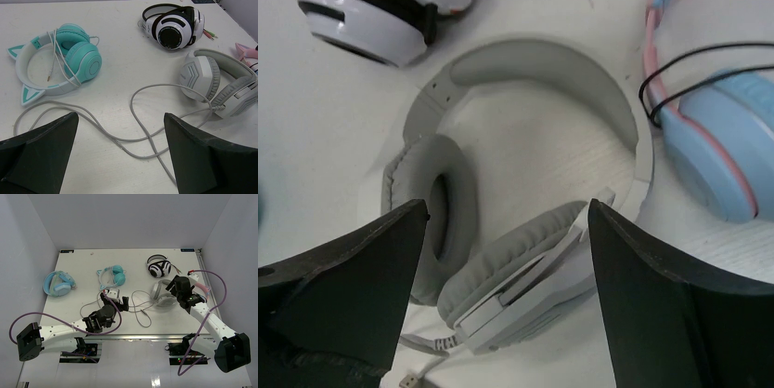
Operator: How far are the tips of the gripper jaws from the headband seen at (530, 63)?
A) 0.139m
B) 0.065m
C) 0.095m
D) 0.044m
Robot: A
